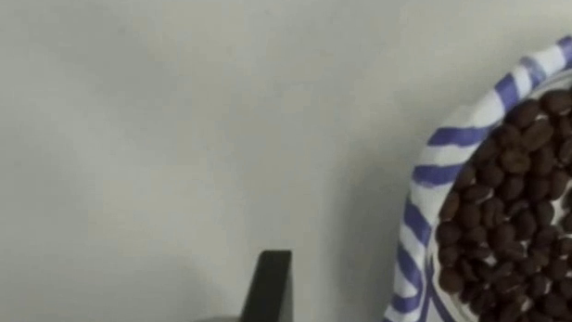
The dark brown coffee beans near x=535, y=267 appears at a camera distance of 214 mm.
From where the picture was taken, the spot at pixel x=68, y=80 is about 178 mm away.
The straight-line distance between the spot at pixel x=500, y=89 and the dark brown coffee beans near x=535, y=267 is 82 mm.
